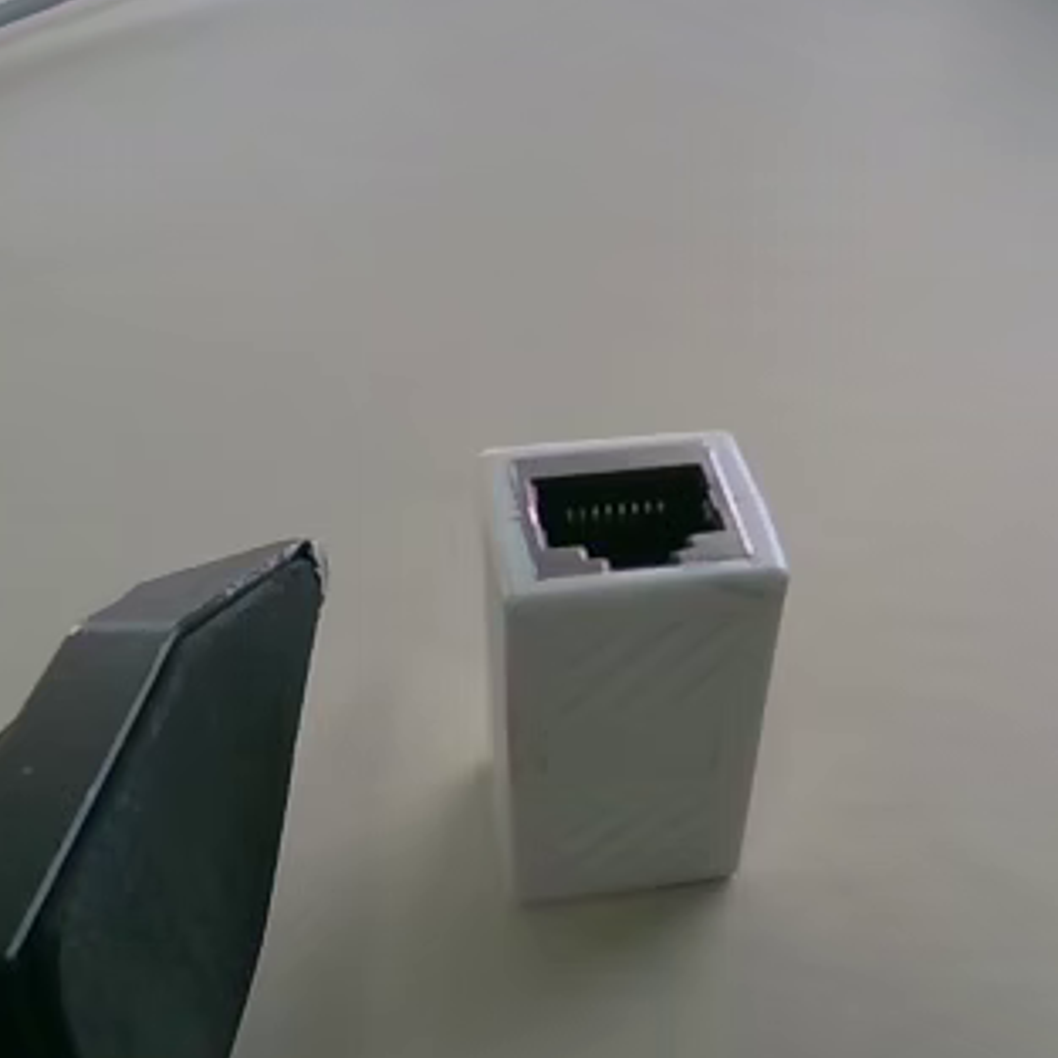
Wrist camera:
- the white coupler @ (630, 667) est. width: 2.2 centimeters.
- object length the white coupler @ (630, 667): 4.0 centimeters.
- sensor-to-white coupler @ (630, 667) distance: 10.3 centimeters.
